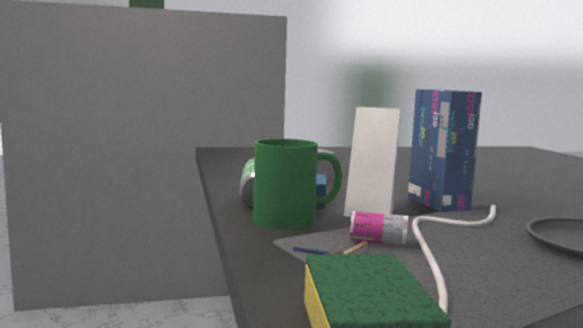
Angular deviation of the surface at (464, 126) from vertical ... 0°
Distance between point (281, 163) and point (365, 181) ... 14 cm
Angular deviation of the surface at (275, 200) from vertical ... 0°
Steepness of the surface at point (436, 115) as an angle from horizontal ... 90°
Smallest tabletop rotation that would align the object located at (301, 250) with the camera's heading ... 71°
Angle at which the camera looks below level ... 10°
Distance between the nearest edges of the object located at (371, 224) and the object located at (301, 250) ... 4 cm
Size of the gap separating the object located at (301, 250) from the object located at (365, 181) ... 15 cm
